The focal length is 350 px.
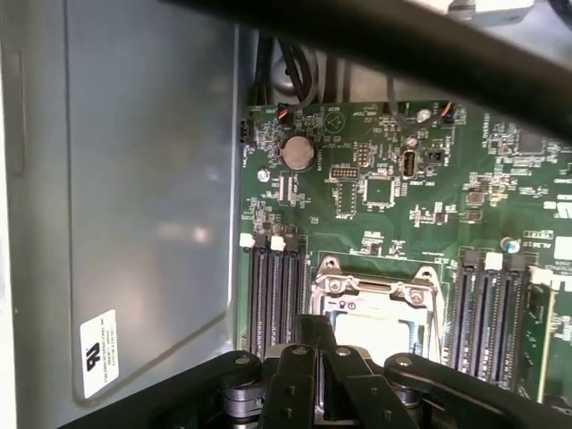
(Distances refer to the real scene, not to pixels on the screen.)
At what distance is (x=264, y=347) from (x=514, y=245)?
0.160 metres

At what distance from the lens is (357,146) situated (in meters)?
0.205

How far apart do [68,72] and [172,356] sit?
0.136 m

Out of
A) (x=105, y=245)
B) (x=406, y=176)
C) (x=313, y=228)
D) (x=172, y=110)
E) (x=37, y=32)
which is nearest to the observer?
(x=37, y=32)

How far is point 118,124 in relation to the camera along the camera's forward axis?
131mm

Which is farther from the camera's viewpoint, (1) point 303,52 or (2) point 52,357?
(1) point 303,52

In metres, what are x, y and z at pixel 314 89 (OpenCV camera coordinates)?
(0.017, -0.081, 0.222)

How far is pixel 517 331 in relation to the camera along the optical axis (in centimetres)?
18.4

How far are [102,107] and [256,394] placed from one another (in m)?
0.109

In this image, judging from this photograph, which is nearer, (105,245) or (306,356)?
(306,356)

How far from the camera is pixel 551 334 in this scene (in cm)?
18.1

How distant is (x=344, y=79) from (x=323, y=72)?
0.015 m

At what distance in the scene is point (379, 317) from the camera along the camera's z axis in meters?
0.202

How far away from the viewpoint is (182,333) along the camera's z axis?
0.616ft

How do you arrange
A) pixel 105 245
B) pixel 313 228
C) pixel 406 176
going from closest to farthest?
pixel 105 245 < pixel 406 176 < pixel 313 228

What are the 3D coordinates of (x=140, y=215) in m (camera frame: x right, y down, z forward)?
(-0.063, -0.001, 0.151)

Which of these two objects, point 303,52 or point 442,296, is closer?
point 442,296

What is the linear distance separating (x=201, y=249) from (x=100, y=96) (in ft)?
0.327

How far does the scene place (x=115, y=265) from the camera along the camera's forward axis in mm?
140

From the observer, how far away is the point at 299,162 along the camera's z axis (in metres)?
0.212

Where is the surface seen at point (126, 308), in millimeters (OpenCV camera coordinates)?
(-68, 38, 148)

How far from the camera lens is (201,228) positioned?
198 millimetres

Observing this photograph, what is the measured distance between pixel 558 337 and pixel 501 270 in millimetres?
45
